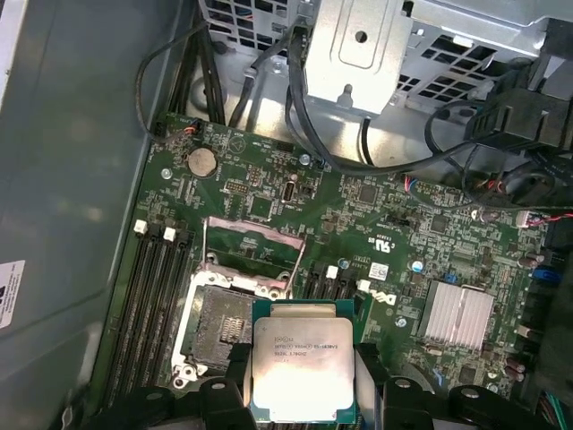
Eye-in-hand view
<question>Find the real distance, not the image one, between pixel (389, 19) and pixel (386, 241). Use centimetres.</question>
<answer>15 cm.</answer>
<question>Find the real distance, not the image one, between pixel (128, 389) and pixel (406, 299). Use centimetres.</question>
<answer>21 cm.</answer>
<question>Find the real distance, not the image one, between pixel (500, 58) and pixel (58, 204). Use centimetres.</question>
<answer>24 cm.</answer>
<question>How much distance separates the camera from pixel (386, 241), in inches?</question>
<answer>10 in.</answer>
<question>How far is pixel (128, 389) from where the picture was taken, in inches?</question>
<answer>10 in.</answer>
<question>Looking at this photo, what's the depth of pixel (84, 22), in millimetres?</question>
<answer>147 mm.</answer>
